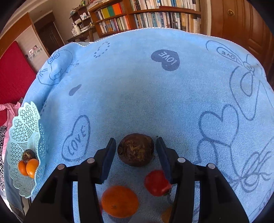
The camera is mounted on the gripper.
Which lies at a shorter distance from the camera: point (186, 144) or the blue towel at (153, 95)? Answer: Point (186, 144).
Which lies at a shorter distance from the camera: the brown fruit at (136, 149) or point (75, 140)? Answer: The brown fruit at (136, 149).
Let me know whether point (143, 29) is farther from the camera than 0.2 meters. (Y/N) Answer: Y.
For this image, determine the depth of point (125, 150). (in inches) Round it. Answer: Around 4 inches.
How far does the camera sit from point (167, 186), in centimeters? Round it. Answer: Around 8 centimeters.
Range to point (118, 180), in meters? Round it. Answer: Around 0.11 meters.
